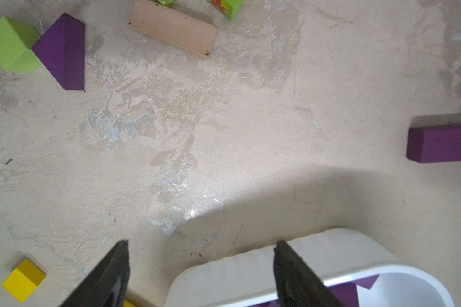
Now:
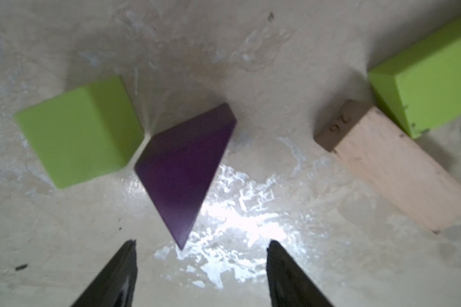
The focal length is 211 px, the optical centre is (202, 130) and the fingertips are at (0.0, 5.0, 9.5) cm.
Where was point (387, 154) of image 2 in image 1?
[155, 16]
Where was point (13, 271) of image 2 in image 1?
[5, 166]
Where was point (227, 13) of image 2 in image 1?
out of view
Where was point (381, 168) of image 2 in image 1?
[157, 25]
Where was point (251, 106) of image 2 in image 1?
[97, 21]
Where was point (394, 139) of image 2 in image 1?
[154, 7]
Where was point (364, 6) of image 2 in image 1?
out of view
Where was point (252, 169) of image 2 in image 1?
[110, 57]
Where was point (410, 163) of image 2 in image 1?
[168, 17]
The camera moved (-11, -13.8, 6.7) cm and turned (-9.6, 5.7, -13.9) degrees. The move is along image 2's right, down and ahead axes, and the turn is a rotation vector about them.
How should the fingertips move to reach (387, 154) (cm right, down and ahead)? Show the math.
Same point in image 1: (155, 16)
Lens distortion: small
With the camera's turn undone = (155, 16) rotated by (9.6, -5.7, 13.9) degrees = (163, -50)
Shift in x = 163 - 387 = -224 px
Pixels from centre = 163 - 202 = -39 px
Depth = (focal length · move right - pixels from centre · move ahead) / shift = (211 · (-11) - (-39) · 6.7) / (-224) = (-2321 - (-261.3)) / (-224) = -2059.7 / (-224) = 9.2 cm
Right of the camera = (x - centre x) · depth / focal length = (387 - 202) · 9.2 / 211 = 8.1 cm
Down from the camera = (y - centre y) · depth / focal length = (154 - 130) · 9.2 / 211 = 1.0 cm
From the fingertips = (right, down, depth) - fingertips = (8.1, 1.0, 9.2) - (0.0, 5.0, 9.5) = (8.1, -4.0, -0.3) cm
Between the fingers? no
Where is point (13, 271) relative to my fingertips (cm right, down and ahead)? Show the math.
Same point in image 1: (5, 166)
Lens distortion: small
With the camera's turn undone = (5, 166) rotated by (9.6, -5.7, 13.9) degrees = (-38, 76)
Shift in y = 76 - 271 = -195 px
Pixels from centre = 76 - 130 = -54 px
Depth = (focal length · move down - pixels from centre · move ahead) / shift = (211 · (-13.8) - (-54) · 6.7) / (-195) = (-2911.8 - (-361.8)) / (-195) = -2550 / (-195) = 13.1 cm
Right of the camera ≈ -11.7 cm
Down from the camera ≈ 8.3 cm
From the fingertips = (right, down, depth) - fingertips = (-11.7, 8.3, 13.1) - (0.0, 5.0, 9.5) = (-11.7, 3.3, 3.6) cm
Between the fingers? no
